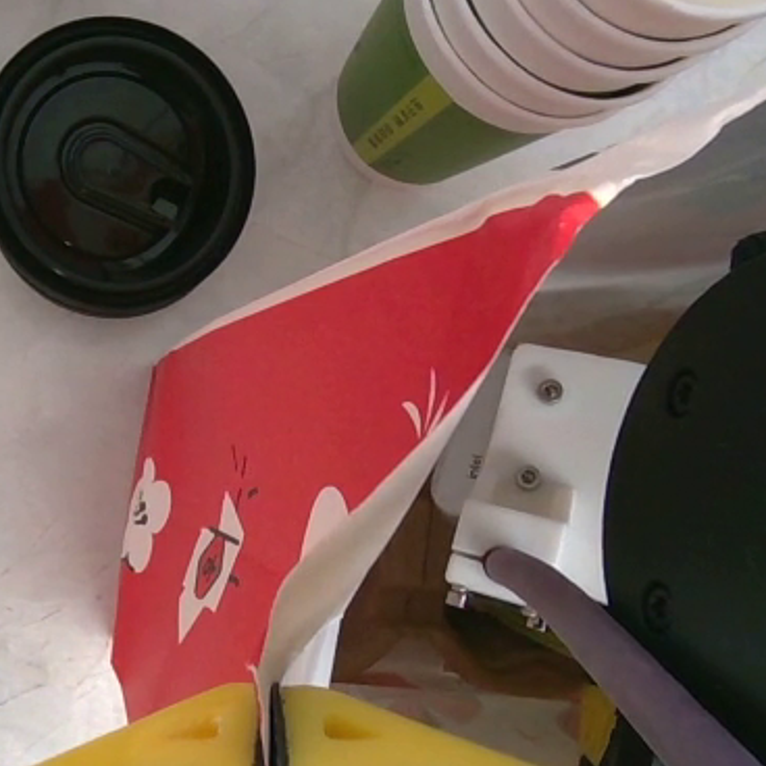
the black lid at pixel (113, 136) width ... 89 millimetres
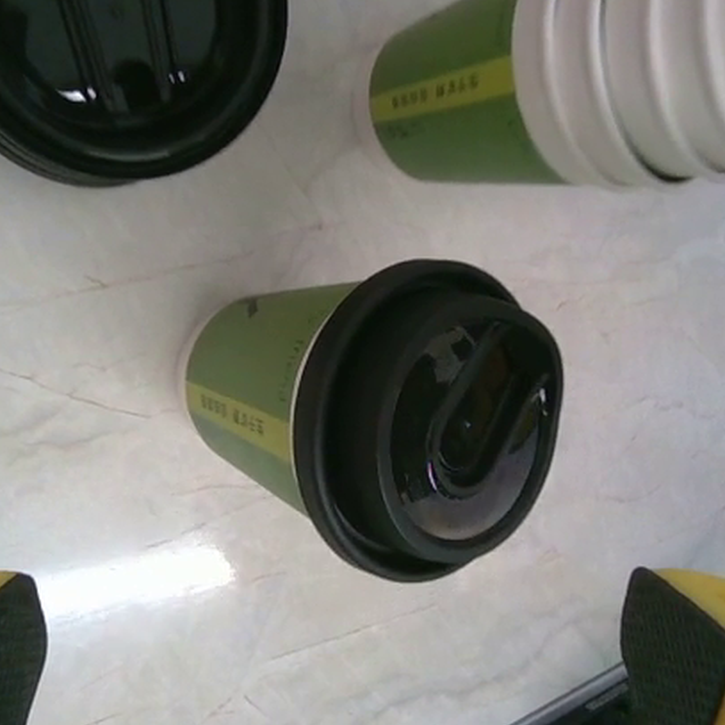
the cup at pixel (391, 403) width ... 103 millimetres
